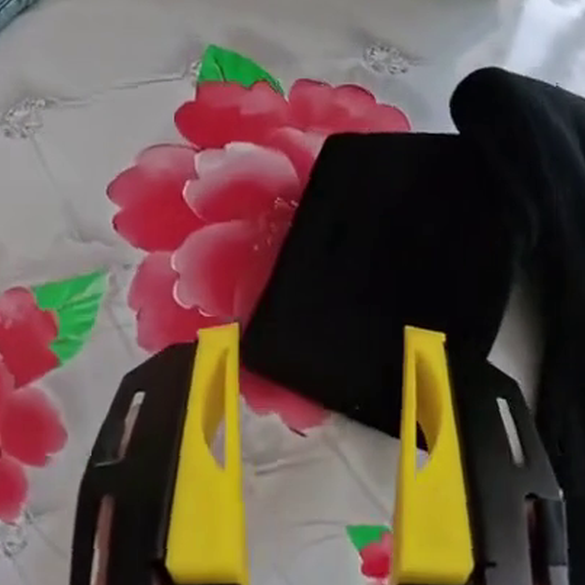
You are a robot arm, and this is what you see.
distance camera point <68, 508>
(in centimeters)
16.4 centimeters from the camera.
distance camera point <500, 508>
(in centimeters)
6.4 centimeters from the camera.
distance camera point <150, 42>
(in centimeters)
23.8 centimeters from the camera.
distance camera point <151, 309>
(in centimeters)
19.4 centimeters from the camera.
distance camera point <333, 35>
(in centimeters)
25.8 centimeters from the camera.
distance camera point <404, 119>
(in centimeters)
24.4 centimeters from the camera.
